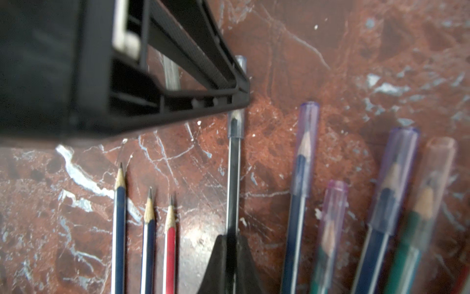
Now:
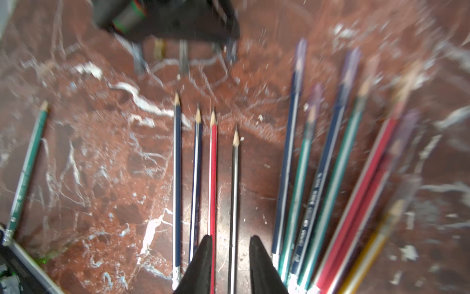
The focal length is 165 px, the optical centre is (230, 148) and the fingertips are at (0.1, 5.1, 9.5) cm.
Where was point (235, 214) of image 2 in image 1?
out of view
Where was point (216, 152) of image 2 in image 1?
[175, 270]
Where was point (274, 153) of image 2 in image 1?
[266, 286]
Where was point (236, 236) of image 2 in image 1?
out of view
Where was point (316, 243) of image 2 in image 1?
out of view
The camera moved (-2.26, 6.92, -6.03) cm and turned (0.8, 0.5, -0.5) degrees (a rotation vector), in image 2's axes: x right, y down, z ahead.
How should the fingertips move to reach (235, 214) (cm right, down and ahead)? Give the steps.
Same point in image 1: out of view, so can't triangulate
Depth by eye ≈ 15.1 cm
Right of the camera ≈ 0.5 cm
Down from the camera ≈ 5.6 cm
Offset = (right, down, depth) - fingertips = (0.5, 5.6, 15.1) - (0.1, 5.1, 9.5) = (0.4, 0.5, 5.6) cm
If I closed now, would that point be between the fingertips? no
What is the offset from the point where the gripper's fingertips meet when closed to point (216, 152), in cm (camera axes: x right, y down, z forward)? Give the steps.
Same point in image 1: (175, 270)
Lens distortion: small
Corrected for the turn = (175, 270) rotated by (-0.8, -0.5, 0.5) degrees = (172, 273)
Parallax in y = 273 - 152 = 121 px
Pixels from centre = 273 - 148 = 125 px
Depth = (focal length · move down - pixels from centre · move ahead) / parallax = (165 · 6.92 - 125 · (-6.03)) / 121 = (1141.8 - (-753.75)) / 121 = 1895.55 / 121 = 15.7 cm
Right of the camera = (x - centre x) · depth / focal length = (216 - 230) · 15.7 / 165 = -1.3 cm
Down from the camera = (y - centre y) · depth / focal length = (152 - 148) · 15.7 / 165 = 0.4 cm
Offset = (right, down, depth) - fingertips = (-1.3, 0.4, 15.7) - (0.1, 5.1, 9.5) = (-1.4, -4.7, 6.2) cm
If I closed now, would that point be between the fingertips? no
